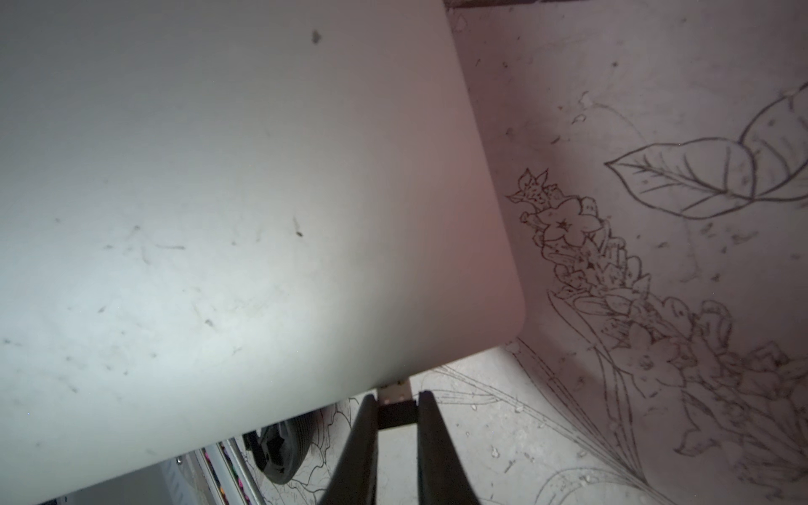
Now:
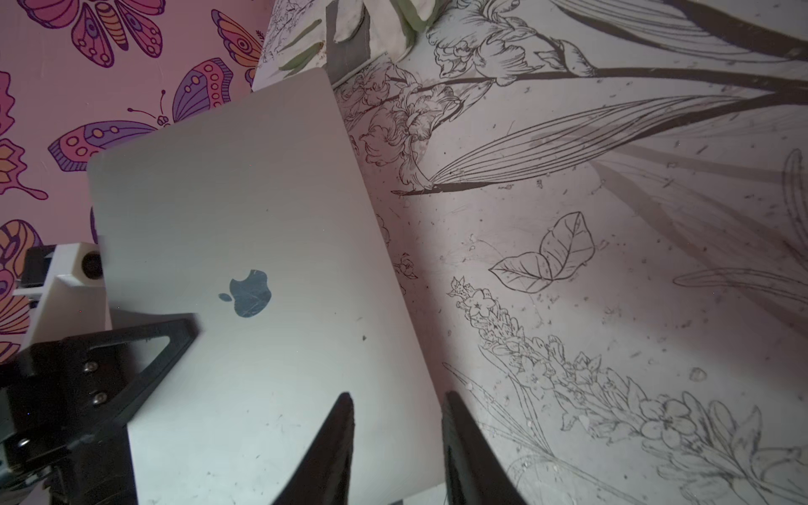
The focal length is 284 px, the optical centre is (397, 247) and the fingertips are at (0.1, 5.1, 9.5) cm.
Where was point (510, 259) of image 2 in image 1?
[662, 149]
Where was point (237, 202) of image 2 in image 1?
out of view
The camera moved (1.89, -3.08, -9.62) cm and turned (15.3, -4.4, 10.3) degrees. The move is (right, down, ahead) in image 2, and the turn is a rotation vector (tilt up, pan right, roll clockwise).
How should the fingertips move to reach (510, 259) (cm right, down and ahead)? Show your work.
Same point in image 1: (662, 149)
Lens distortion: small
Without the rotation = (662, 149) rotated by (-15.3, 4.4, -10.3) degrees = (667, 178)
Shift in x = 667 - 510 = 157 px
Pixels from centre = 667 - 397 = 270 px
Depth = (focal length * move right - pixels from centre * move ahead) / shift = (284 * 1.89 - 270 * (-9.62)) / 157 = (536.76 - (-2597.4)) / 157 = 3134.16 / 157 = 20.0 cm
Right of the camera = (x - centre x) * depth / focal length = (510 - 397) * 20.0 / 284 = 8.0 cm
Down from the camera = (y - centre y) * depth / focal length = (259 - 247) * 20.0 / 284 = 0.8 cm
From the fingertips = (right, down, depth) - fingertips = (8.0, 0.8, 20.0) - (0.1, 5.1, 9.5) = (7.9, -4.3, 10.5) cm
Is that point where the fingertips would close? no
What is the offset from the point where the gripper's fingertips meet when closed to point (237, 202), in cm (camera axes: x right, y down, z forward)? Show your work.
Same point in image 1: out of view, so can't triangulate
Estimated depth ~ 22.7 cm
Right of the camera ~ -12.8 cm
Down from the camera ~ -3.4 cm
From the fingertips = (right, down, depth) - fingertips = (-12.8, -3.4, 22.7) - (0.1, 5.1, 9.5) = (-12.9, -8.5, 13.2) cm
Is that point where the fingertips would close? no
